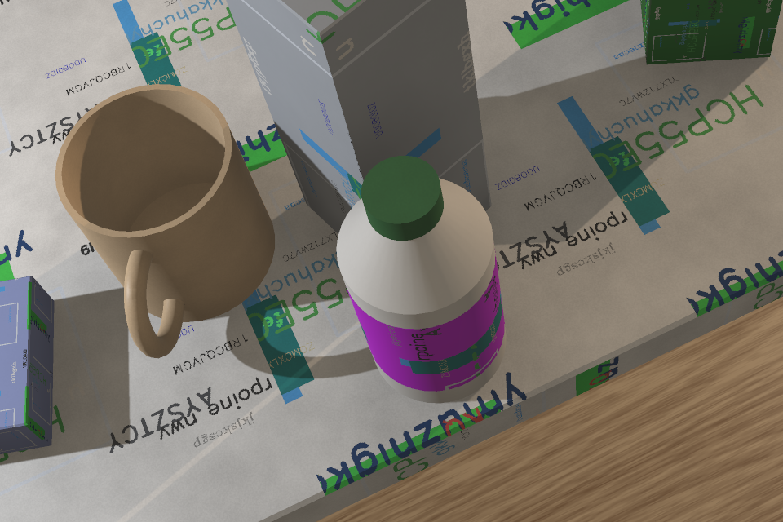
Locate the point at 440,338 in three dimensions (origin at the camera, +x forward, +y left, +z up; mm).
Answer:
(488, -20, -32)

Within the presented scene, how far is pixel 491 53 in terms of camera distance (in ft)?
2.102

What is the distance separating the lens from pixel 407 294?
0.463m

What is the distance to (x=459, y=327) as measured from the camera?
486mm

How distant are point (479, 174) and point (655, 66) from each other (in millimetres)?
129

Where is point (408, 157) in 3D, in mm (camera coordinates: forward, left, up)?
(451, -6, 40)

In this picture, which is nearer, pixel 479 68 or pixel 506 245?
pixel 506 245

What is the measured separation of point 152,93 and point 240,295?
0.350 feet

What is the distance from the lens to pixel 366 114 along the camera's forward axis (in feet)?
1.517

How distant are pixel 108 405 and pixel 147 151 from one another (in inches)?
4.98

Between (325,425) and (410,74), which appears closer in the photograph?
(410,74)

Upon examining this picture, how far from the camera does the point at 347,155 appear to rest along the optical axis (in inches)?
19.15

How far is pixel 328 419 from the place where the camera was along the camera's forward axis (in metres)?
0.553

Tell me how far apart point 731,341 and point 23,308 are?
3.643 ft

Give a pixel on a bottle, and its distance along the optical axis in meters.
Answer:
[423,281], 0.460 meters

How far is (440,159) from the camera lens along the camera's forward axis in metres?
0.527

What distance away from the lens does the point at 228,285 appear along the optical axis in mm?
571

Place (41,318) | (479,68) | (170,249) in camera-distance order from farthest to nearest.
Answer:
(479,68), (41,318), (170,249)
